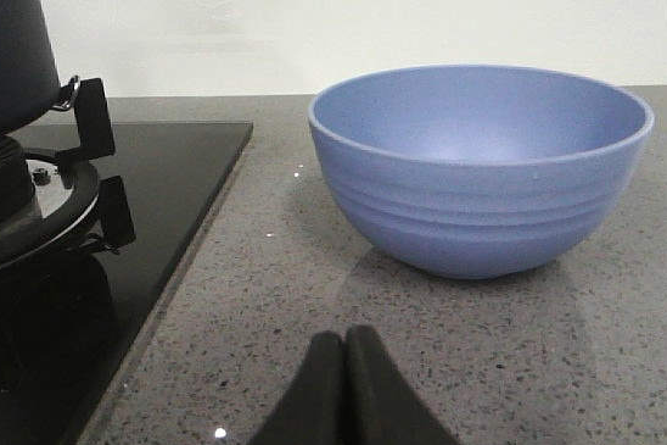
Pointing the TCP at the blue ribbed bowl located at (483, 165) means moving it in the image up.
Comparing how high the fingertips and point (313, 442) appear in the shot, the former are higher.
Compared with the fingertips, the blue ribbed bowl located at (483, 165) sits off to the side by 48 mm right.
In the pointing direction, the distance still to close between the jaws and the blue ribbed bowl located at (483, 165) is 98 mm.
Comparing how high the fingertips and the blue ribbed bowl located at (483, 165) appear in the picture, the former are lower.
